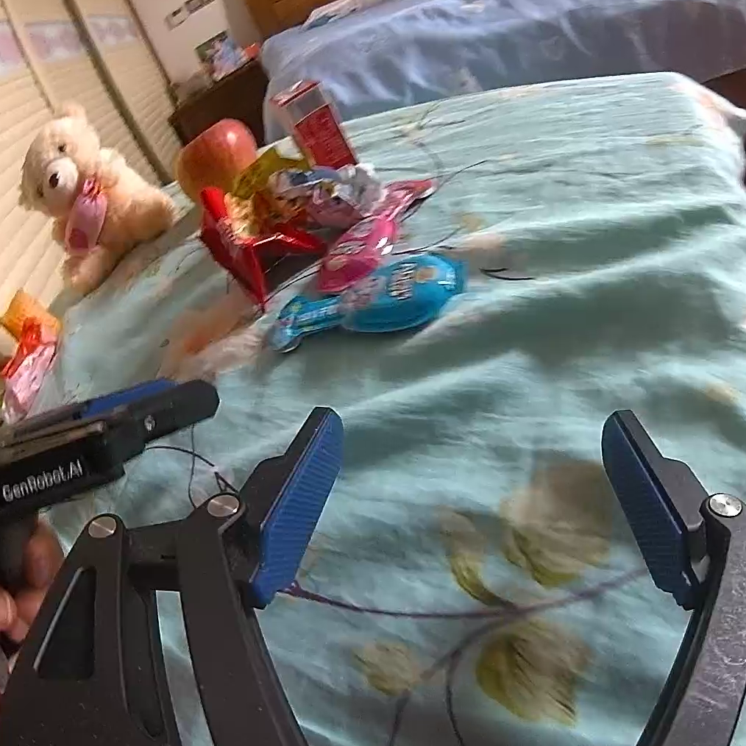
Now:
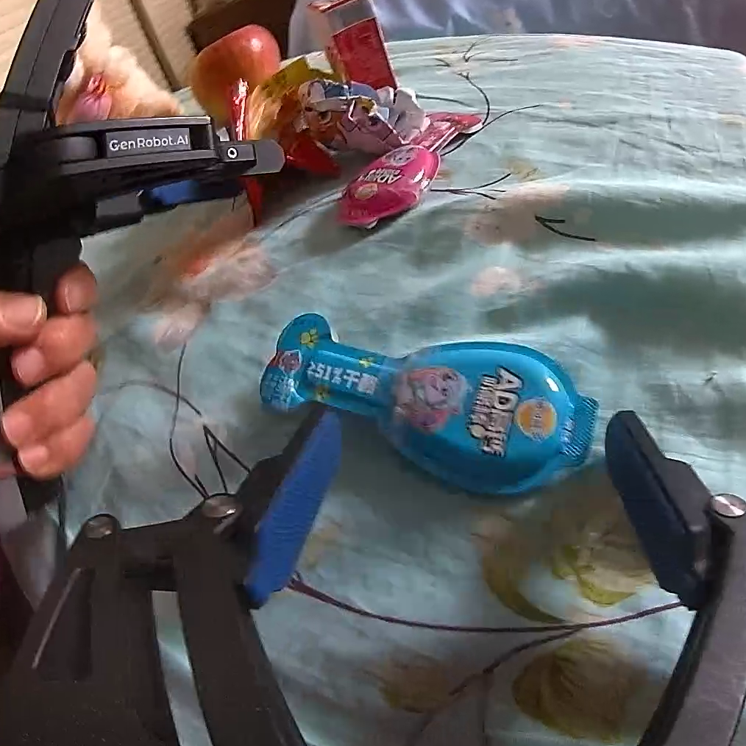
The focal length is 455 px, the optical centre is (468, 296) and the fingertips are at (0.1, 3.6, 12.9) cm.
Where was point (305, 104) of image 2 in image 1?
[276, 193]
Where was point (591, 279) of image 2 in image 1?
[524, 309]
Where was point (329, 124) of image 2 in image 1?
[300, 209]
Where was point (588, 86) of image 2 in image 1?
[529, 134]
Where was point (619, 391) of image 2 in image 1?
[556, 399]
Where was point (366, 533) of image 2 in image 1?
[349, 540]
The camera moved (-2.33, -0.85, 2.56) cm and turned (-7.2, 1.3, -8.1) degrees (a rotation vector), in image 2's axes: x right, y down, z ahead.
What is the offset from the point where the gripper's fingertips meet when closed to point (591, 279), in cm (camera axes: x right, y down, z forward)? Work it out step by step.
Match in image 1: (524, 309)
Lens distortion: small
Corrected for the turn = (524, 309) rotated by (7.2, -1.3, 8.1) degrees = (515, 259)
Shift in x = 515 − 591 = -76 px
Pixels from centre = 515 − 468 = 47 px
Depth = (focal length × move right − pixels from centre × move ahead) / shift = (455 × (-2.33) − 47 × 2.56) / (-76) = (-1060.15 − 120.32) / (-76) = -1180.47 / (-76) = 15.5 cm
Right of the camera = (x − centre x) × depth / focal length = (591 − 468) × 15.5 / 455 = 4.2 cm
Down from the camera = (y − centre y) × depth / focal length = (279 − 296) × 15.5 / 455 = -0.6 cm
From the fingertips = (right, down, depth) − fingertips = (4.2, -0.6, 15.5) − (0.1, 3.6, 12.9) = (4.1, -4.2, 2.6) cm
Between the fingers? no
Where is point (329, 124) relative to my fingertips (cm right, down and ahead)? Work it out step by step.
Match in image 1: (300, 209)
Lens distortion: noticeable, but triangulation still works here
Corrected for the turn = (300, 209) rotated by (7.2, -1.3, 8.1) degrees = (301, 122)
Shift in x = 301 − 329 = -28 px
Pixels from centre = 301 − 468 = -167 px
Depth = (focal length × move right − pixels from centre × move ahead) / shift = (455 × (-2.33) − (-167) × 2.56) / (-28) = (-1060.15 − (-427.52)) / (-28) = -632.63 / (-28) = 22.6 cm
Right of the camera ≈ -7.5 cm
Down from the camera ≈ -9.3 cm
From the fingertips = (right, down, depth) − fingertips = (-7.5, -9.3, 22.6) − (0.1, 3.6, 12.9) = (-7.6, -12.9, 9.7) cm
Between the fingers? no
